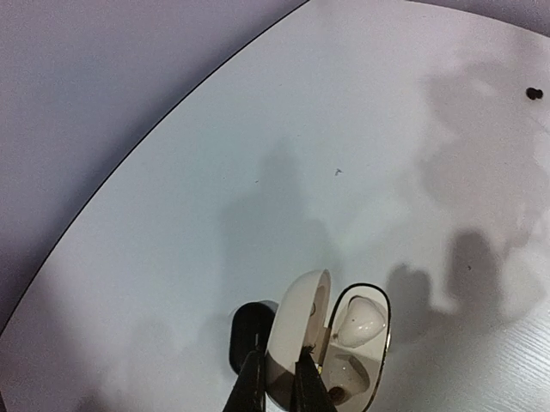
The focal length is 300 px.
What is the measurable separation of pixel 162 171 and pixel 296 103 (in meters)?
0.214

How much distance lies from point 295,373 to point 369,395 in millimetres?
42

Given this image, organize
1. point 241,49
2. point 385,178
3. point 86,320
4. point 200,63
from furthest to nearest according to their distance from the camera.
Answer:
1. point 241,49
2. point 200,63
3. point 86,320
4. point 385,178

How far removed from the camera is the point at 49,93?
34.4cm

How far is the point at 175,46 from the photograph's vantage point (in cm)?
47.4

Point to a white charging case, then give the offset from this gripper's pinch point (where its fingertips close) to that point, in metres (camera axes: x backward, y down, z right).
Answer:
(361,339), offset (-0.007, -0.004, 0.033)

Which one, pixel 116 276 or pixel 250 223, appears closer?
pixel 250 223

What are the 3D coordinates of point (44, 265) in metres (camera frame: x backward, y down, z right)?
(-0.397, 0.100, -0.382)

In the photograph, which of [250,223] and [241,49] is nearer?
[250,223]

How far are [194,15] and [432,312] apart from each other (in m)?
0.591

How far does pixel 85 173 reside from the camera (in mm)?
448

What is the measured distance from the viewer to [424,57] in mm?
372

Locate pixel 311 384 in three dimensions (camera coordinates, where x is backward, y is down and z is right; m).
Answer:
(-0.069, 0.048, 0.012)

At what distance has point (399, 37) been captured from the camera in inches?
16.48

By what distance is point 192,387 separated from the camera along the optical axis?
234mm

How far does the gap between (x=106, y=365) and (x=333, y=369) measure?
0.297m

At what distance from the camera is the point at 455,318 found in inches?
7.77

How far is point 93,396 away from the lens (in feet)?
0.822
